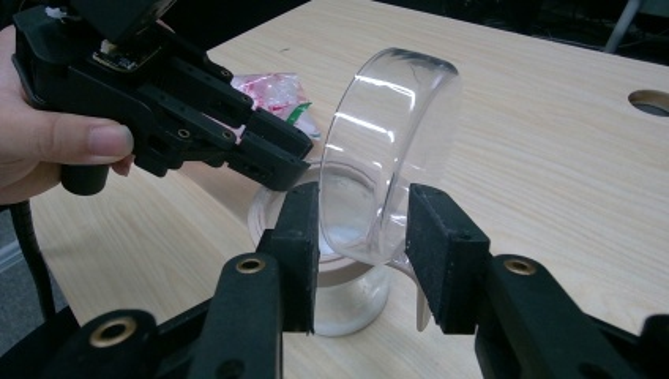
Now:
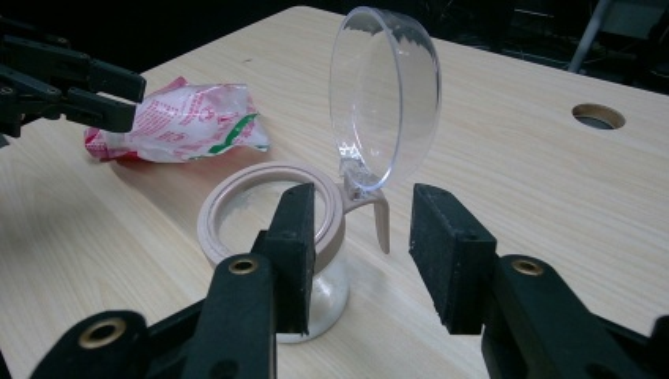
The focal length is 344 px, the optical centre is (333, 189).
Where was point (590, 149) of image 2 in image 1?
[651, 137]
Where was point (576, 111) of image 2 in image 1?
[632, 98]
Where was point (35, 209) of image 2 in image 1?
[95, 197]
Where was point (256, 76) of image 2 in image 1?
[296, 65]
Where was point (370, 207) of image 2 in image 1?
hidden
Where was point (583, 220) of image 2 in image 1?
[648, 210]
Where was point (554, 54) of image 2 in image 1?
[586, 38]
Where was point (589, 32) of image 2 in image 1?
[626, 14]
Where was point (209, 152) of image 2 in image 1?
hidden
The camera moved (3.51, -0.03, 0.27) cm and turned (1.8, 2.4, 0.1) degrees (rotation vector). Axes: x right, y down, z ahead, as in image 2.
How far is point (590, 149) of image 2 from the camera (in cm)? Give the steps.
In image 1: (651, 137)
Lens distortion: small
Corrected for the turn = (651, 137) rotated by (-1.8, -2.4, -0.1) degrees = (624, 149)
Disparity in x = 624 - 590 = 34 px
Pixels from centre = 624 - 333 = 291 px
Depth = (focal length · move right - pixels from centre · move ahead) / disparity = (344 · 3.51 - 291 · 0.27) / 34 = (1207.44 - 78.57) / 34 = 1128.87 / 34 = 33.2 cm
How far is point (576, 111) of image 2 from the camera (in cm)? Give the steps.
In image 1: (632, 98)
Lens distortion: small
Corrected for the turn = (632, 98) rotated by (-1.8, -2.4, -0.1) degrees = (605, 112)
Disparity in x = 605 - 576 = 29 px
Pixels from centre = 605 - 333 = 272 px
Depth = (focal length · move right - pixels from centre · move ahead) / disparity = (344 · 3.51 - 272 · 0.27) / 29 = (1207.44 - 73.44) / 29 = 1134 / 29 = 39.1 cm
